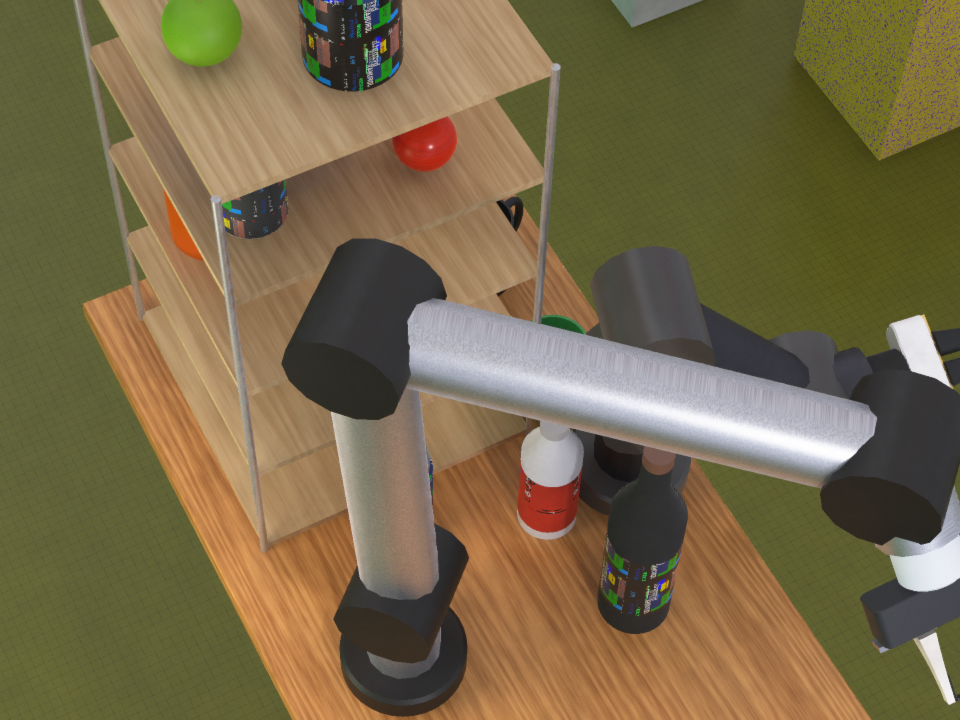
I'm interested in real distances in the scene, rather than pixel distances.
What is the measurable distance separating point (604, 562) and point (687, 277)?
30.0 centimetres

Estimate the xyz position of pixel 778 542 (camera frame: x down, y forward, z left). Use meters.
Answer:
(0.282, 3.202, -0.461)

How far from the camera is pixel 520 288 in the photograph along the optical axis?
2.385 metres

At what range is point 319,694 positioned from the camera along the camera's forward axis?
2098mm

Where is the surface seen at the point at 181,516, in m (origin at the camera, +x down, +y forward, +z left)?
(0.242, 3.207, 0.462)

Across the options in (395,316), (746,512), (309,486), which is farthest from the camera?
(746,512)

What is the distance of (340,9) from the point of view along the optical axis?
65.81 inches

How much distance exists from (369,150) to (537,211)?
5.416ft

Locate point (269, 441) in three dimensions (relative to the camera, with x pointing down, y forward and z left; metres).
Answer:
(0.082, 2.082, 0.212)

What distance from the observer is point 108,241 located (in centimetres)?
350.0

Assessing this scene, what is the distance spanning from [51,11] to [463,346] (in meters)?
2.393

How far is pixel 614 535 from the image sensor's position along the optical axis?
200.9 cm

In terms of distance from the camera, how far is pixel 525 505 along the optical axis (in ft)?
7.107

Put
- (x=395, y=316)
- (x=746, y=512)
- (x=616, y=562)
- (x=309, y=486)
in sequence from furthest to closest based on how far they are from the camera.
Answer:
(x=746, y=512), (x=309, y=486), (x=616, y=562), (x=395, y=316)

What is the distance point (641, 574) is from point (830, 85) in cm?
184.4

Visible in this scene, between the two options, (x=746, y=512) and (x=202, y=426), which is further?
(x=746, y=512)

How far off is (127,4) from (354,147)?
0.842 ft

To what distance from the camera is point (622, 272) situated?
6.576 ft

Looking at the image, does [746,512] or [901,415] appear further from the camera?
[746,512]

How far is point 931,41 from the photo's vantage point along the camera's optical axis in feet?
11.158

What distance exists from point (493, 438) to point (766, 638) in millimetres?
366

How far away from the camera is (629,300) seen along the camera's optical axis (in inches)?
78.19
